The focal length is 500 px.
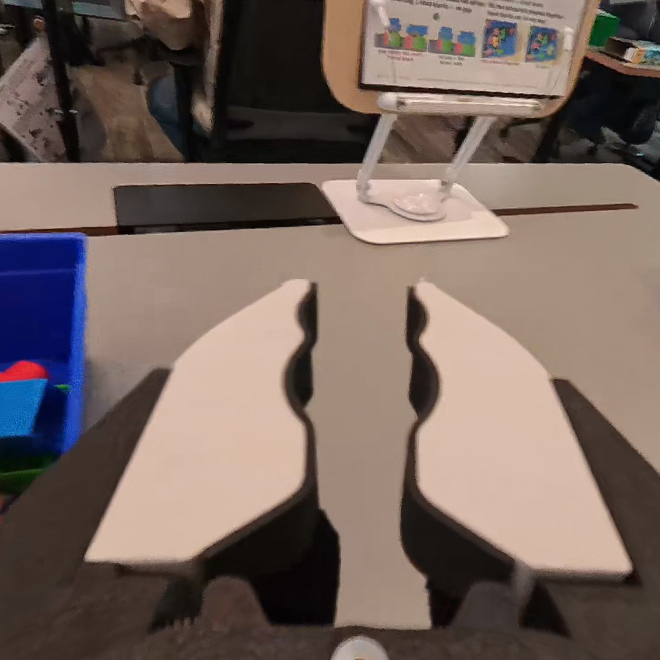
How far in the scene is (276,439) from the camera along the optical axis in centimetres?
8.1

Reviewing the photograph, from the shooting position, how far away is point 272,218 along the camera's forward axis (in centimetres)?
60.8

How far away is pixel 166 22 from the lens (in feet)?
4.016

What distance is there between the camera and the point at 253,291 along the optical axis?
0.497m

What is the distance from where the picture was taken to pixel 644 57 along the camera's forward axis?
86.74 inches

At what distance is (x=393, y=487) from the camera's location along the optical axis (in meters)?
0.347

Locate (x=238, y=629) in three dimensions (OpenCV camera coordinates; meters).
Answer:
(-0.009, 0.031, 0.054)

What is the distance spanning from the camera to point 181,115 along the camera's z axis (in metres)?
1.379

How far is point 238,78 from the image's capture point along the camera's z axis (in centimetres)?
121.9

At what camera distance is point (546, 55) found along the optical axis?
0.567 m

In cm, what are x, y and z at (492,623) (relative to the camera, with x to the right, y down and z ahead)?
(1.9, 3.3, 5.6)

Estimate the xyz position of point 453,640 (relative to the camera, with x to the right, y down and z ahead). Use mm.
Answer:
(13, 32, 52)
